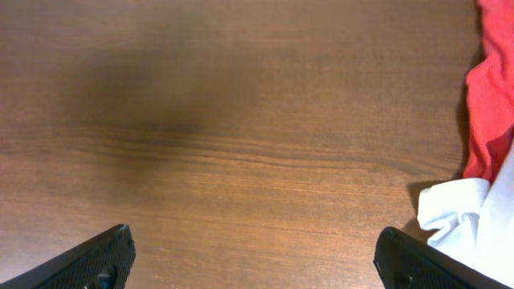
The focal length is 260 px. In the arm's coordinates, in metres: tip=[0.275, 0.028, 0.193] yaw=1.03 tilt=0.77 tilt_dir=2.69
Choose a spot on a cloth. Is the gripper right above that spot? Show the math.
Cloth: at (490, 79)
Going straight down, the gripper lands at: (271, 235)
Gap right in the image: about 0.269 m
Gap up in the image: about 0.180 m
Image right, in the arm's axes = (cos(yaw), sin(yaw)) = (cos(1.03), sin(1.03)) = (0.515, 0.857)
Image up, in the arm's axes = (-sin(yaw), cos(yaw)) = (-0.857, 0.515)
Move = gap right * image right + gap up * image up = 0.269 * (0.515, 0.857) + 0.180 * (-0.857, 0.515) = (-0.016, 0.323) m
New position = tip + move = (0.275, 0.028) + (-0.016, 0.323) = (0.259, 0.351) m
Distance to move = sqrt((-0.016)^2 + 0.323^2) = 0.323 m
Lined up (within 0.02 m)? 0.323 >= 0.02, so no
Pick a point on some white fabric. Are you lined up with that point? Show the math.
White fabric: at (467, 209)
Going straight down, the gripper lands at: (271, 235)
Gap right in the image: about 0.206 m
Gap up in the image: about 0.027 m
Image right, in the arm's axes = (cos(yaw), sin(yaw)) = (cos(1.03), sin(1.03)) = (0.515, 0.857)
Image up, in the arm's axes = (-sin(yaw), cos(yaw)) = (-0.857, 0.515)
Move = gap right * image right + gap up * image up = 0.206 * (0.515, 0.857) + 0.027 * (-0.857, 0.515) = (0.083, 0.190) m
New position = tip + move = (0.275, 0.028) + (0.083, 0.190) = (0.358, 0.218) m
Distance to move = sqrt(0.083^2 + 0.190^2) = 0.207 m
Lined up (within 0.02 m)? 0.207 >= 0.02, so no
